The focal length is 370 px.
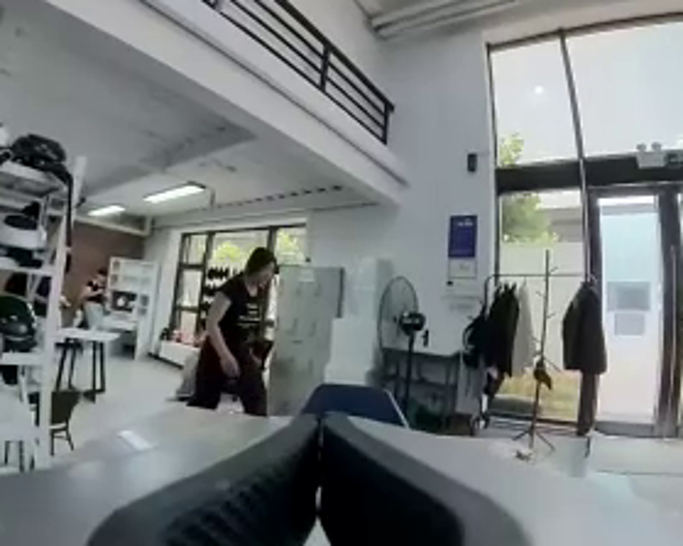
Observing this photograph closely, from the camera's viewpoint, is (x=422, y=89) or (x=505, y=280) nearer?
(x=505, y=280)

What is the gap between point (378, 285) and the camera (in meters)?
4.080

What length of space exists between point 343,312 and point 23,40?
3884 mm

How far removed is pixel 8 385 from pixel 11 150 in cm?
139.1

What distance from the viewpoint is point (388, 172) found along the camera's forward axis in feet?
13.276

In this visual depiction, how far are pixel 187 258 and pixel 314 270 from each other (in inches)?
111.48

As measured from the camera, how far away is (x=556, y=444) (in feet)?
9.769

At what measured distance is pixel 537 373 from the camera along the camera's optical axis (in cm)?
306.3

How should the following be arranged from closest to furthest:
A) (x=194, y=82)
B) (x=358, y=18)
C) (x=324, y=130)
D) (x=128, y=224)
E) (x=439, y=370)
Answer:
1. (x=194, y=82)
2. (x=324, y=130)
3. (x=439, y=370)
4. (x=358, y=18)
5. (x=128, y=224)

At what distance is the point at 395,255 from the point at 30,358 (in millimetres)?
3615

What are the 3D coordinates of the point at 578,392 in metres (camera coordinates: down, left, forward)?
(1.221, -2.350, 3.299)

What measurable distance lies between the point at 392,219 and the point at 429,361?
170.3 cm

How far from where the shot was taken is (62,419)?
2080 millimetres

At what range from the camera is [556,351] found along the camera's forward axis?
3.385m

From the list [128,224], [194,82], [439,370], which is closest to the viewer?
[194,82]

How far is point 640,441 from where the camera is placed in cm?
276.8

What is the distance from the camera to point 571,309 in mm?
3144

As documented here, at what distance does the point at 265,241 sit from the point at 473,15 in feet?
14.327

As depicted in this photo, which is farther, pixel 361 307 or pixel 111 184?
pixel 111 184

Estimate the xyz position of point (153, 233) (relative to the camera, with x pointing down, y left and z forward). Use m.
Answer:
(-0.652, 3.309, 6.027)

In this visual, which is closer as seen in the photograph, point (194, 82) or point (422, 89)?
point (194, 82)

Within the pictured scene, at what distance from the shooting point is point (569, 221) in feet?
11.560

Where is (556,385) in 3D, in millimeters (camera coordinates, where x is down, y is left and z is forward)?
(1160, -2163, 3419)
